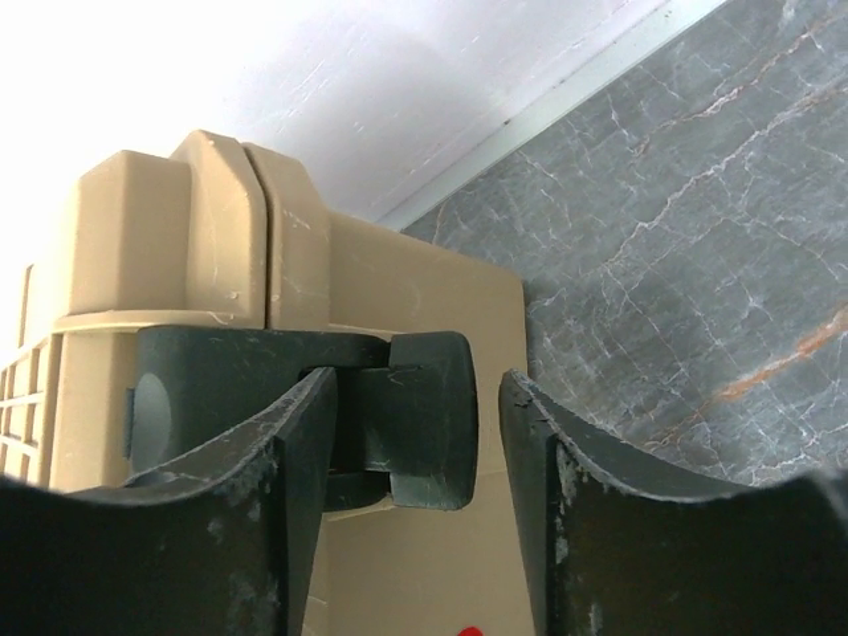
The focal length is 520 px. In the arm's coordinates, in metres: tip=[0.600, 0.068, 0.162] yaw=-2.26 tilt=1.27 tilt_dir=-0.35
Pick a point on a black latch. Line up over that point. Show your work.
Black latch: pixel (424, 424)
Where the gripper would land: (414, 381)
Gap right in the image ≈ 0.002 m
Gap up in the image ≈ -0.012 m
Image right, in the arm's axes = (cos(yaw), sin(yaw)) = (cos(-2.26), sin(-2.26)) = (-0.636, -0.772)
Image up, in the arm's axes = (-sin(yaw), cos(yaw)) = (0.772, -0.636)
Move = gap right · image right + gap up · image up = 0.002 · (-0.636, -0.772) + (-0.012) · (0.772, -0.636) = (-0.011, 0.006) m
New position = tip + move = (0.600, 0.068) + (-0.011, 0.006) = (0.589, 0.074) m
Distance to move = √((-0.011)² + 0.006²) = 0.013 m
Lined up already (within 0.02 m)? 0.013 < 0.02, so yes
